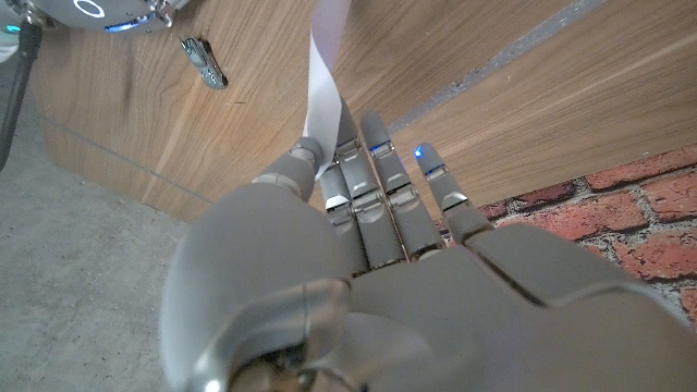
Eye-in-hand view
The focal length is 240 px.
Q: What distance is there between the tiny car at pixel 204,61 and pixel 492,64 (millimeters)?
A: It's about 368 mm.
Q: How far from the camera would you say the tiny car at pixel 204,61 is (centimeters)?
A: I'd estimate 32.6 cm.
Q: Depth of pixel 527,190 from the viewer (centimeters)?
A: Roughly 44.6 cm from the viewpoint.
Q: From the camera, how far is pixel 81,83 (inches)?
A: Somewhere near 16.2 in.
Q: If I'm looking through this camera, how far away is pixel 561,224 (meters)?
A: Depth: 0.392 m.
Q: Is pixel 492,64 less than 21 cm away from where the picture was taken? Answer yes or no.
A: no
